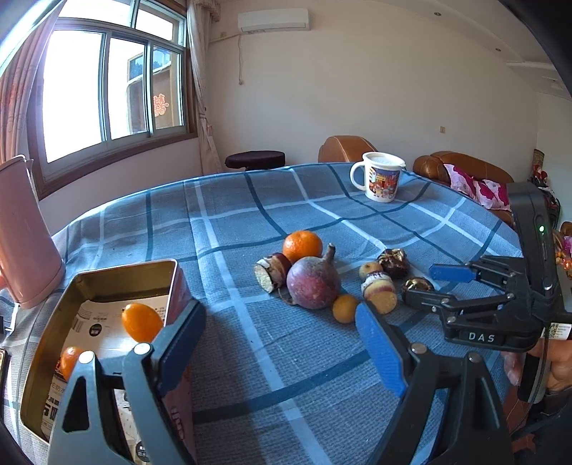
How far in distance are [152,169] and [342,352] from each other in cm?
177.8

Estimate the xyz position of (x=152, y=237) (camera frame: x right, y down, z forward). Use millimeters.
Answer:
(-214, -13, 325)

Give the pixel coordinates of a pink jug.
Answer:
(20, 232)

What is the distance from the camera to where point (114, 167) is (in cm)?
102.1

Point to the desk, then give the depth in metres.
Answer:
(251,358), 0.158 metres

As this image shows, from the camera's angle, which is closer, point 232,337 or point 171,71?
point 232,337

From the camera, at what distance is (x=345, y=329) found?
184mm

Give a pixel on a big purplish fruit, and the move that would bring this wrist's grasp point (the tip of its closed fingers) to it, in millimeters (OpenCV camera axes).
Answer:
(313,282), offset (29, -3, 54)

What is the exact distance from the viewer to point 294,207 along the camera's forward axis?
0.417 metres

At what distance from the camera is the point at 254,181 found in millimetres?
436

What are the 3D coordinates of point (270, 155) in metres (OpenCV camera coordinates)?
(-0.091, -0.890, 2.042)

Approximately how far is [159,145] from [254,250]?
5.621 ft

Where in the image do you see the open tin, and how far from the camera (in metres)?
[108,277], 0.190 metres

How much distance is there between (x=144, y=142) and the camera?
1.302 meters

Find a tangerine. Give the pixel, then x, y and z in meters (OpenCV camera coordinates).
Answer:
[302, 246], at (0.026, 0.002, 0.250)

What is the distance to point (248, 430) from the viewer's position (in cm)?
10.7

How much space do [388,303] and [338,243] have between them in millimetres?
138

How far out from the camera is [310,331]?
0.183m

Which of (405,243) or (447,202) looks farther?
(447,202)

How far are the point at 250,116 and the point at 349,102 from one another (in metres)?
1.132

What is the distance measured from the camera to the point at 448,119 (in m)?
1.821

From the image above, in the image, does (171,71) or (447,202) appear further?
(171,71)
